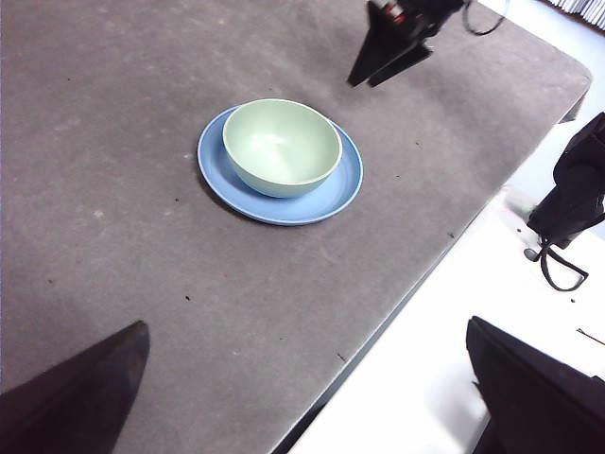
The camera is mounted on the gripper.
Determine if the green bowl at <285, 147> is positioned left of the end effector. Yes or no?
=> yes
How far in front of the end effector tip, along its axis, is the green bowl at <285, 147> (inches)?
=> 17.4in
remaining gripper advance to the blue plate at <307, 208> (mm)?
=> 374mm
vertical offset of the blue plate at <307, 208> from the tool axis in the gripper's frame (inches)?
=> 3.3in down
